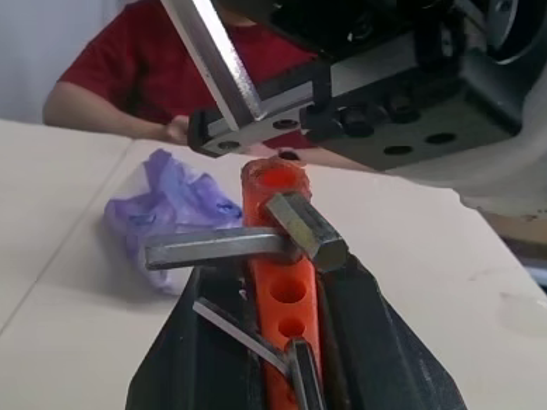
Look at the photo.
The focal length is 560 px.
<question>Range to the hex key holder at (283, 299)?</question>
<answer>About 7.5 cm</answer>
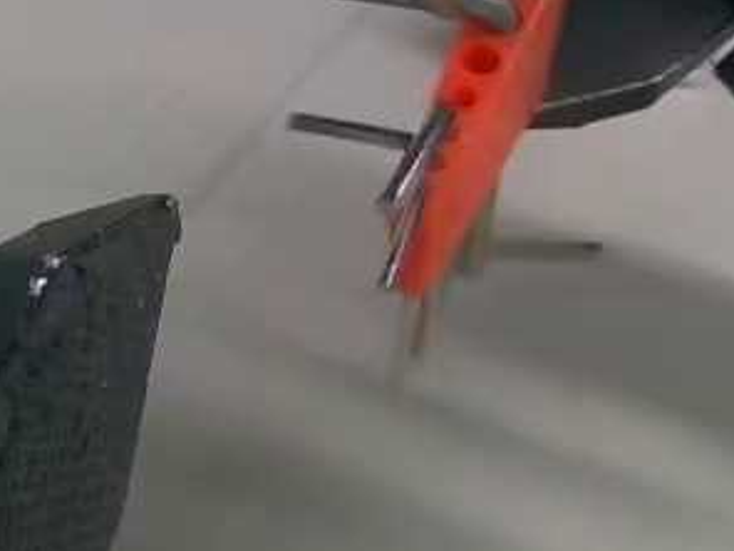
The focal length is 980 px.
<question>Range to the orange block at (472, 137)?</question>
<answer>About 10.6 cm</answer>
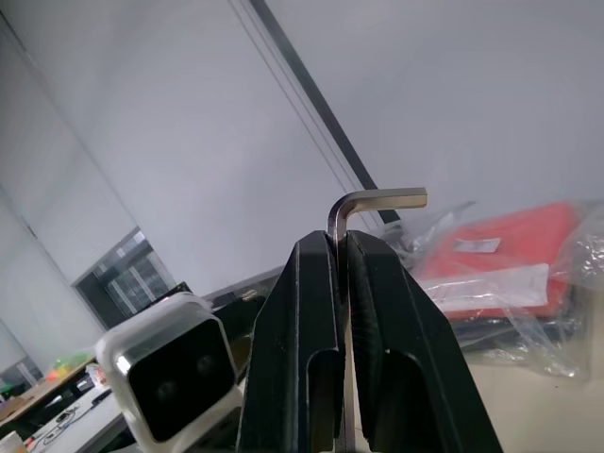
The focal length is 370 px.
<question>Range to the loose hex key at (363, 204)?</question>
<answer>About 10.2 cm</answer>
